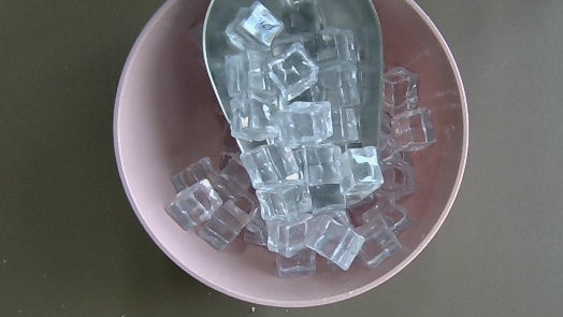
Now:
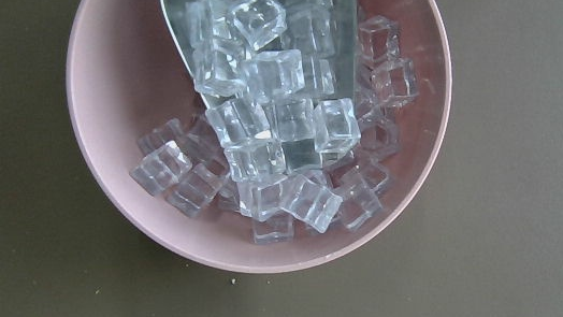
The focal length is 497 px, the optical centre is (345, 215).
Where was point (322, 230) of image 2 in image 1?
[346, 267]
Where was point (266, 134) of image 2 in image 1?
[295, 177]
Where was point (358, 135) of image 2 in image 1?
[381, 181]
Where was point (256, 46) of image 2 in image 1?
[289, 97]
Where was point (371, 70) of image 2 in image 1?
[391, 116]
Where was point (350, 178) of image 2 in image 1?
[371, 218]
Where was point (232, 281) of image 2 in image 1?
[251, 309]
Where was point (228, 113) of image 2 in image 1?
[261, 157]
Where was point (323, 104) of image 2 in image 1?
[350, 151]
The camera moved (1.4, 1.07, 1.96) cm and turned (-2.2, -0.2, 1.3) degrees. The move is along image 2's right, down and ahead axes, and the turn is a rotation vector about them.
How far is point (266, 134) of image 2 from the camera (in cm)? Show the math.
Match in image 1: (295, 177)
Lens distortion: small
Corrected for the turn = (295, 177) rotated by (2.2, 0.2, -1.3) degrees = (296, 159)
Disparity in x = 296 - 266 = 30 px
Pixels from centre = 296 - 345 = -49 px
Depth = (focal length × move right - pixels from centre × move ahead) / disparity = (497 × 1.4 - (-49) × 1.96) / 30 = (695.8 - (-96.04)) / 30 = 791.84 / 30 = 26.4 cm
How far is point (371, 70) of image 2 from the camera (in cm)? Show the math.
Match in image 1: (391, 116)
Lens distortion: small
Corrected for the turn = (391, 116) rotated by (2.2, 0.2, -1.3) degrees = (391, 95)
Disparity in y = 95 - 70 = 25 px
Pixels from centre = 95 - 215 = -120 px
Depth = (focal length × move down - pixels from centre × move ahead) / disparity = (497 × 1.07 - (-120) × 1.96) / 25 = (531.79 - (-235.2)) / 25 = 766.99 / 25 = 30.7 cm
